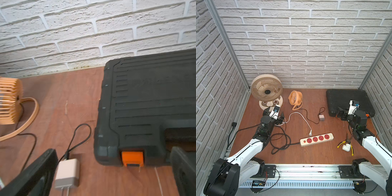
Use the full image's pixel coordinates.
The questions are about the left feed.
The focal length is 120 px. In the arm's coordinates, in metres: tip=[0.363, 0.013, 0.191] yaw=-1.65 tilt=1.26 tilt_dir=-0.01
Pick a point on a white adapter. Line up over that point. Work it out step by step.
White adapter: pixel (67, 172)
Going straight down, the gripper lands at: (137, 190)
Offset right in the picture ≈ -0.136 m
Offset up in the picture ≈ 0.026 m
Picture right, in the arm's axes = (cos(yaw), sin(yaw)) = (cos(-1.65), sin(-1.65)) = (-0.079, -0.997)
Picture up, in the arm's axes = (-sin(yaw), cos(yaw)) = (0.997, -0.079)
Move = offset right × picture right + offset up × picture up = -0.136 × (-0.079, -0.997) + 0.026 × (0.997, -0.079) = (0.037, 0.134) m
Goal = tip + move = (0.363, 0.013) + (0.037, 0.134) = (0.400, 0.147) m
Length of the move = √(0.037² + 0.134²) = 0.139 m
Lined up before moving (within 0.02 m)? 0.139 ≥ 0.02, so no
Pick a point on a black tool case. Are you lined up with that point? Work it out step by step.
Black tool case: pixel (189, 96)
Going straight down, the gripper lands at: (137, 190)
Offset right in the picture ≈ 0.131 m
Offset up in the picture ≈ 0.133 m
Picture right, in the arm's axes = (cos(yaw), sin(yaw)) = (cos(-1.65), sin(-1.65)) = (-0.079, -0.997)
Picture up, in the arm's axes = (-sin(yaw), cos(yaw)) = (0.997, -0.079)
Move = offset right × picture right + offset up × picture up = 0.131 × (-0.079, -0.997) + 0.133 × (0.997, -0.079) = (0.122, -0.141) m
Goal = tip + move = (0.363, 0.013) + (0.122, -0.141) = (0.485, -0.128) m
Length of the move = √(0.122² + (-0.141)²) = 0.186 m
Lined up (within 0.02 m)? 0.186 ≥ 0.02, so no
